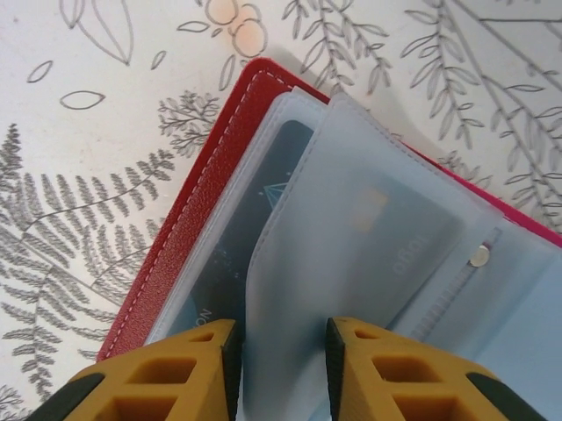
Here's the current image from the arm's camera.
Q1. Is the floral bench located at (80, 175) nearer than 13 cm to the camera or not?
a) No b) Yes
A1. b)

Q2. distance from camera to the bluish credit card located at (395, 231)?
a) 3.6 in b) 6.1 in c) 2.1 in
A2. a)

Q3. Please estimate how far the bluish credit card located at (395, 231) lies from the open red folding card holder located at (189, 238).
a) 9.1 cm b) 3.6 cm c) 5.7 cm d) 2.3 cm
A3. c)

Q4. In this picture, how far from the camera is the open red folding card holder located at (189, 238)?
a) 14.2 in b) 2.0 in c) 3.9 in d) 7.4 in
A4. c)

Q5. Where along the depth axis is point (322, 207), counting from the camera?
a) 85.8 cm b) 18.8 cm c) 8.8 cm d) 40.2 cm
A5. c)

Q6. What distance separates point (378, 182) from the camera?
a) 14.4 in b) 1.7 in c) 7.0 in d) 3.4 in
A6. d)

